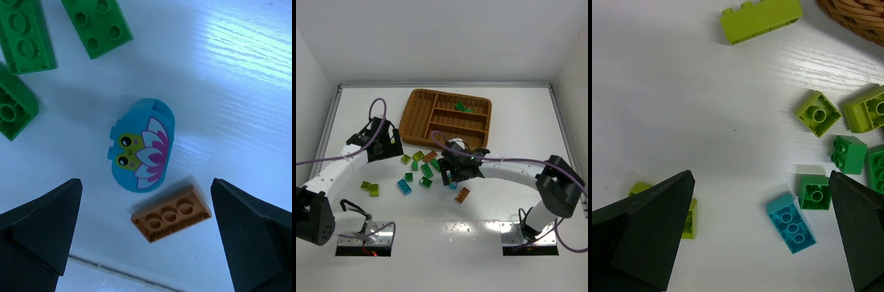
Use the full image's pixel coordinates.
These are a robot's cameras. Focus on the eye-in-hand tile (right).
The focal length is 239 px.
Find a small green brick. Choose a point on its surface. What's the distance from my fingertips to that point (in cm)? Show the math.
Where the fingertips would meet: pixel (760, 176), depth ≈ 14.9 cm
Small green brick: pixel (813, 191), depth ≈ 24.8 cm
Ahead = object depth - fingertip depth = 24.8 - 14.9 = 9.9 cm
Right of the fingertips ≈ 5.1 cm
Down from the fingertips ≈ 2.9 cm
Total distance = √(ahead² + right² + down²) = √(9.9² + 5.1² + 2.9²) = 11.5 cm
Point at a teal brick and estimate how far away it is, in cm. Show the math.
Location: (791, 222)
Edges: (776, 198), (803, 249)
Size in the image = √((803 - 776)² + (249 - 198)²) = 58 px
Actual size ≈ 6.8 cm
Depth = focal length × actual size / size in the image = 239 × 6.8 / 58 = 28.0 cm
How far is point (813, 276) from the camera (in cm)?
31.2
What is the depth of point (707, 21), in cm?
20.8
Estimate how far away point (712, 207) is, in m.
0.267
